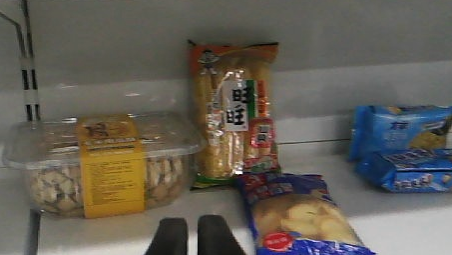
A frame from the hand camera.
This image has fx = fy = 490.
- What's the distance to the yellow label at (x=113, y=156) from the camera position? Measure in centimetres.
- I'd say 57.1 centimetres.
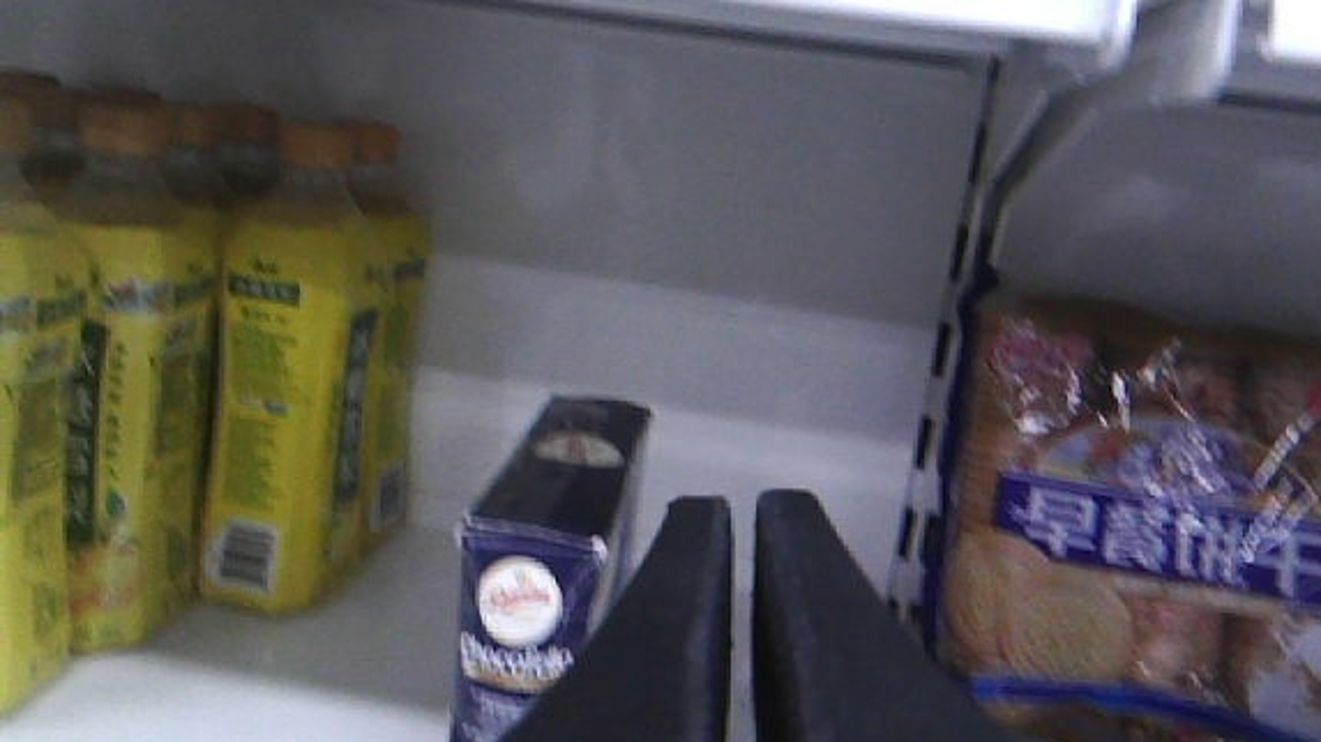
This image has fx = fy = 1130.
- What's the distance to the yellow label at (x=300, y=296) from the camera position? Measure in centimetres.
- I'd say 47.3 centimetres.
